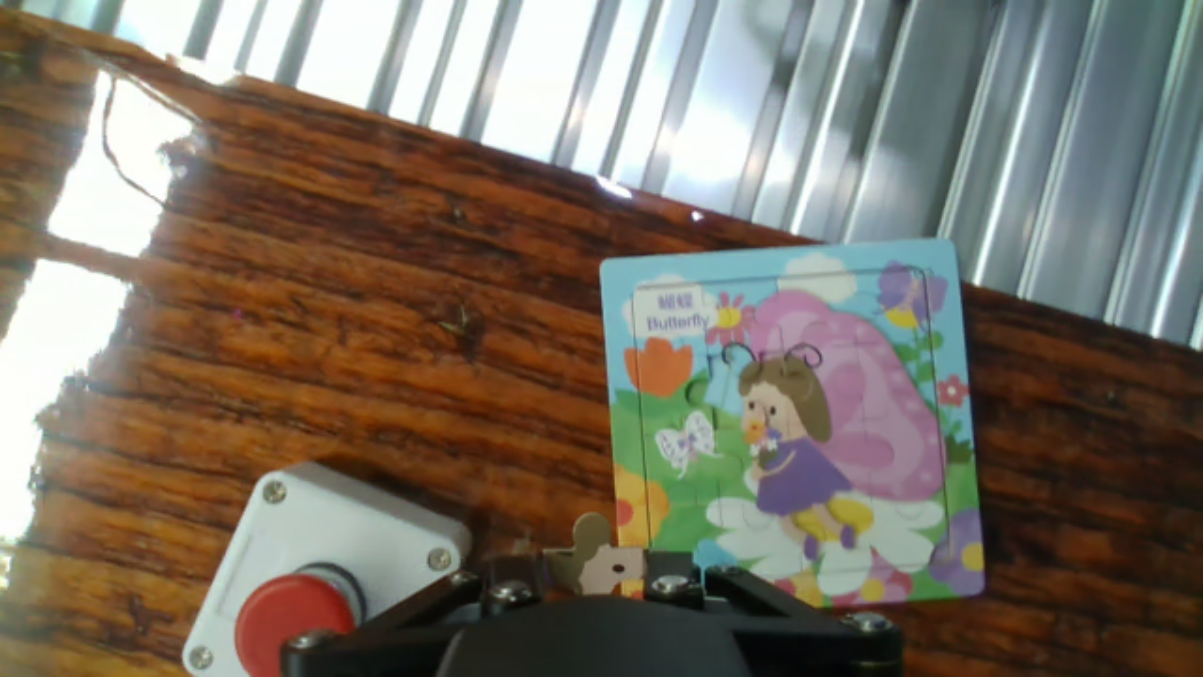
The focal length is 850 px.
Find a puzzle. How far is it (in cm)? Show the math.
Position in the image: (792, 425)
Endpoints: (614, 440), (970, 415)
Apparent size = √((970 - 614)² + (440 - 415)²) = 357 px
Physical size ≈ 14.8 cm
Depth = focal length × physical size / apparent size = 850 × 14.8 / 357 = 35.2 cm
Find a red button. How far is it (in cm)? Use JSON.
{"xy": [294, 604], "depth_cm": 24.6}
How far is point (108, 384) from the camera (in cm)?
34.5
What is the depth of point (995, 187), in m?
0.364
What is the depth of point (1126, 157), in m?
0.367
